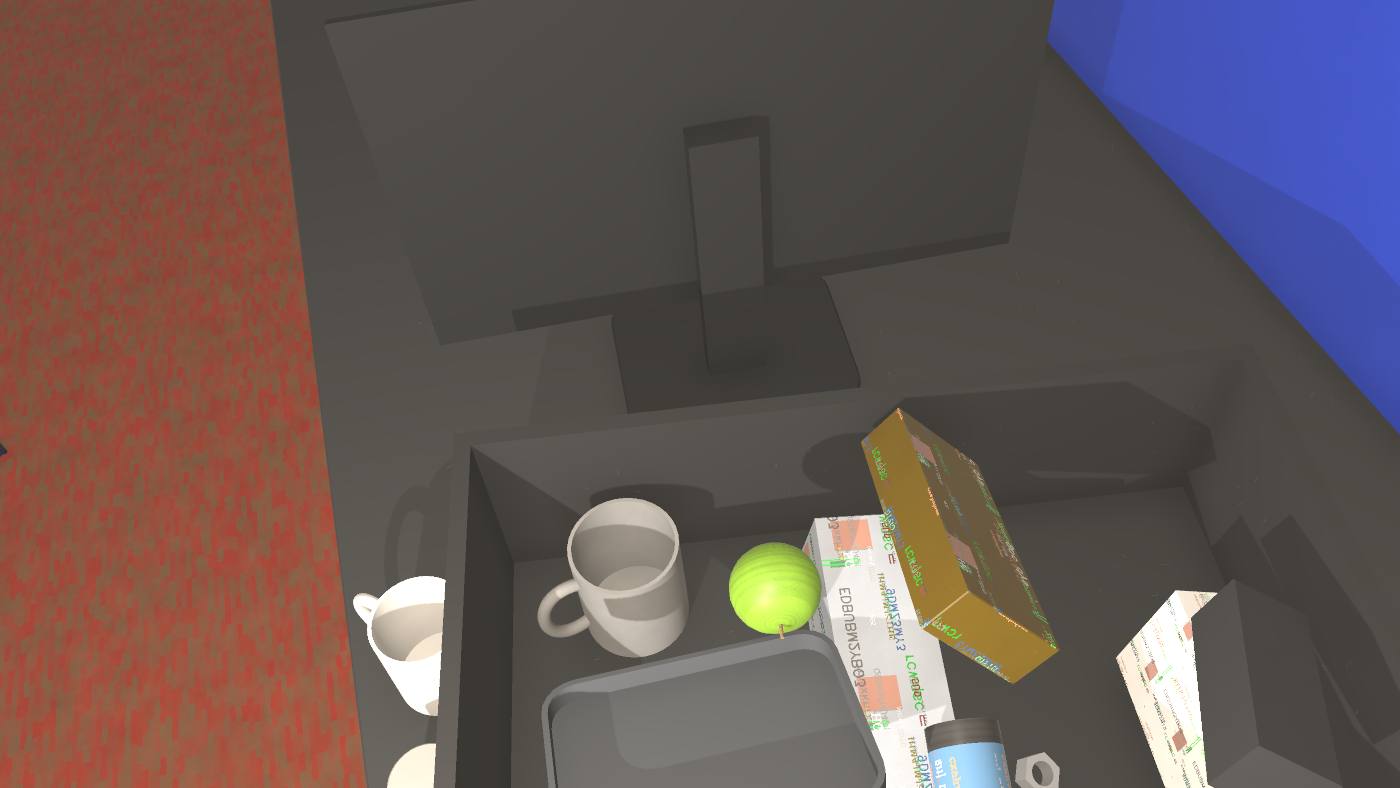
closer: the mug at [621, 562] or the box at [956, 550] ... The box.
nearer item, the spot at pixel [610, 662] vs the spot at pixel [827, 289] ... The spot at pixel [610, 662].
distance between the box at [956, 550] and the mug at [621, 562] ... 32.8 centimetres.
